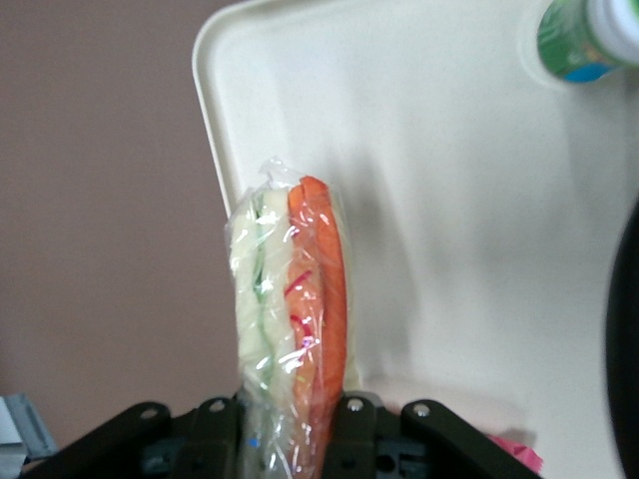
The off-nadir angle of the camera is 18 deg.
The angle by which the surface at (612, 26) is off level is 87 deg.
